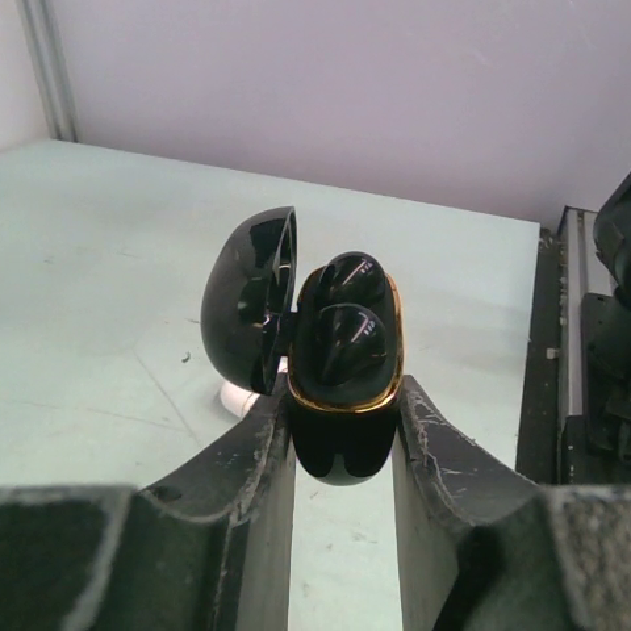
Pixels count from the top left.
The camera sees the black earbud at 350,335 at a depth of 11 centimetres.
